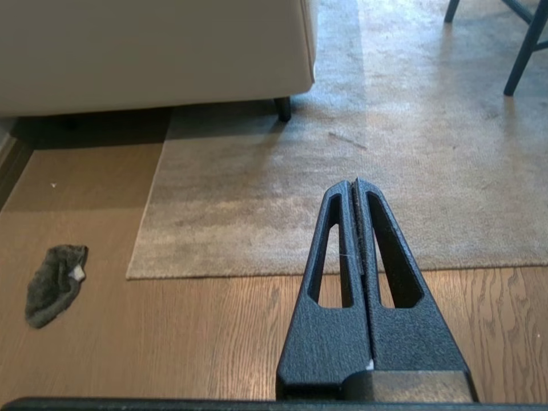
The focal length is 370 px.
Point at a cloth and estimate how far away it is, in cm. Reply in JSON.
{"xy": [55, 284], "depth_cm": 80.5}
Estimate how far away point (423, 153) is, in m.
0.92
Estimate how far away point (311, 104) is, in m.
1.04
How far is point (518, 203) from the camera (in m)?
0.83
